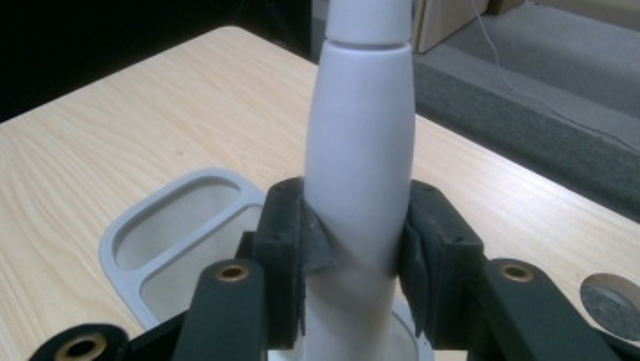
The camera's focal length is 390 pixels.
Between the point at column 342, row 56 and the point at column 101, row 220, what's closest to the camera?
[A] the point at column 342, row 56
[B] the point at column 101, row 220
A

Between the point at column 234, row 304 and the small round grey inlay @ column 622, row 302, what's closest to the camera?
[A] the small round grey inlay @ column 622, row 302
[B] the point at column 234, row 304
B

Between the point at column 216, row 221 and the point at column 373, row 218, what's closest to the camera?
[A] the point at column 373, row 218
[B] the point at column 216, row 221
A

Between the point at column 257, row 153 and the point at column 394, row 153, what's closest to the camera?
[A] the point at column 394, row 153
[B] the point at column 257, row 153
A

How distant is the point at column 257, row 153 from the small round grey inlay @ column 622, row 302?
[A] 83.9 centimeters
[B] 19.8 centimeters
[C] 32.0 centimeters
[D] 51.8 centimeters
C

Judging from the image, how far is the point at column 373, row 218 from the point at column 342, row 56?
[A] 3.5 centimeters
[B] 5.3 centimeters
A

